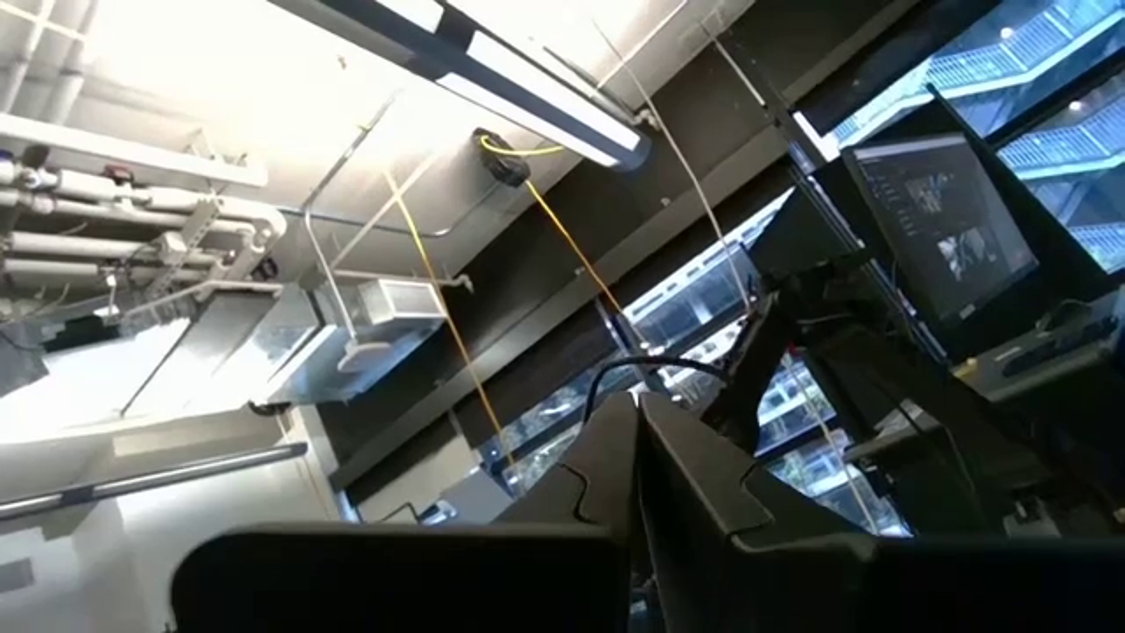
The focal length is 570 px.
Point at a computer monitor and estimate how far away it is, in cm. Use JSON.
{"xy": [962, 255], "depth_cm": 112.3}
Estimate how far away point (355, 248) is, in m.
3.588
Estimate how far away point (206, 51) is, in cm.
217.5
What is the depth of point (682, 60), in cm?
334.7
